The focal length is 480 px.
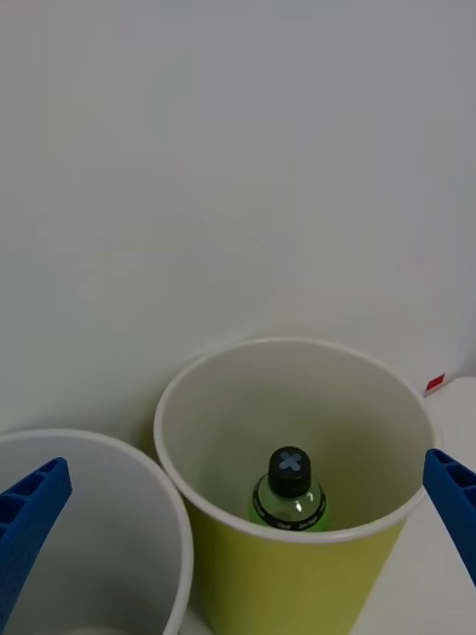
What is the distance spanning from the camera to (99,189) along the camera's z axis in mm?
306

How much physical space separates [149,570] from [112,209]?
0.256 metres

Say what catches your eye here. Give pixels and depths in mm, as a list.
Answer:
- gray bin (71, 572): 384 mm
- bottle (286, 492): 333 mm

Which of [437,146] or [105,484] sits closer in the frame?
[105,484]

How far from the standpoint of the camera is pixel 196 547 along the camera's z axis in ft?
1.124

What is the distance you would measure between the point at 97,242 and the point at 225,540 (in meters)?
0.209

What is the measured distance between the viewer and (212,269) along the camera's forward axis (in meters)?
0.381

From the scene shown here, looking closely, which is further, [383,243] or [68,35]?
[383,243]

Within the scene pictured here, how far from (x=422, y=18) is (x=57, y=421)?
17.48 inches

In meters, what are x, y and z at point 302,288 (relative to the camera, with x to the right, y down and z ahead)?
(0.062, -0.027, 0.452)

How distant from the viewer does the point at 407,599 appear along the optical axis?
45.3 cm

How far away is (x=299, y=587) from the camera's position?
0.304 m

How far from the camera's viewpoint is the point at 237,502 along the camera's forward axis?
0.466 m

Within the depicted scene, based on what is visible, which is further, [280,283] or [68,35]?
[280,283]

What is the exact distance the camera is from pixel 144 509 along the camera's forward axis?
0.320 m

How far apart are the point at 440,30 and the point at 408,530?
1.650 ft

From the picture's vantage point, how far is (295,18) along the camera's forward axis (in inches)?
13.31

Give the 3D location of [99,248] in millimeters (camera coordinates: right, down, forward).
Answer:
(-92, -46, 321)
